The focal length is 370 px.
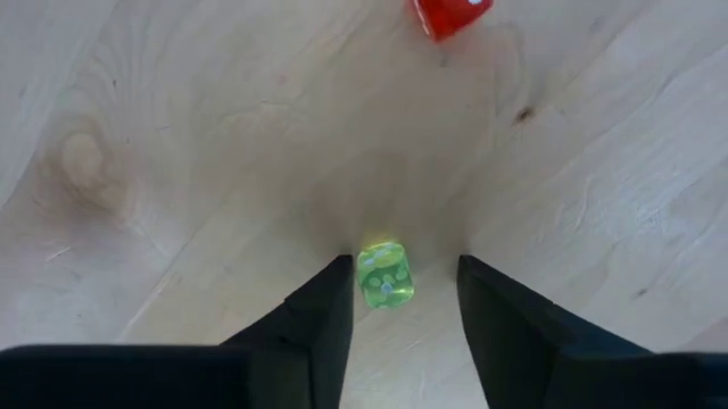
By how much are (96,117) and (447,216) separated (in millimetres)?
102

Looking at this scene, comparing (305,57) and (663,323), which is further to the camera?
(663,323)

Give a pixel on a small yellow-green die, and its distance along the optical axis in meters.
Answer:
(385, 276), 0.102 meters

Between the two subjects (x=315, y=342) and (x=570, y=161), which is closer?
(x=315, y=342)

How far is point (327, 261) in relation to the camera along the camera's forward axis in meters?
0.115

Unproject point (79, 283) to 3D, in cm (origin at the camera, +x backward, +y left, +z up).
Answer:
(-11.7, 9.3, -2.4)

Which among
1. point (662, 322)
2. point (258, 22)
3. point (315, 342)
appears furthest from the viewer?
point (662, 322)

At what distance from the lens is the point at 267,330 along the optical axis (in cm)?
6.4

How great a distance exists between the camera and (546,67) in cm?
9.5

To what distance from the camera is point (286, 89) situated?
9.8 cm

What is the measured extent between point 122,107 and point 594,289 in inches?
5.98

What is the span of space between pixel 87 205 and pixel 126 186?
0.047ft

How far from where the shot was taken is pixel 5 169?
0.104 meters

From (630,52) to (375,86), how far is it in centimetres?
6.7

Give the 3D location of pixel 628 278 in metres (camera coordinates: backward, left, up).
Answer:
(-0.118, -0.085, -0.023)

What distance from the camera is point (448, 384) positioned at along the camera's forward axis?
0.436 feet

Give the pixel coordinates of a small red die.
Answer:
(452,17)

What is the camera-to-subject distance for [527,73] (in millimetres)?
95

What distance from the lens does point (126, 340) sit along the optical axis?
0.124 meters
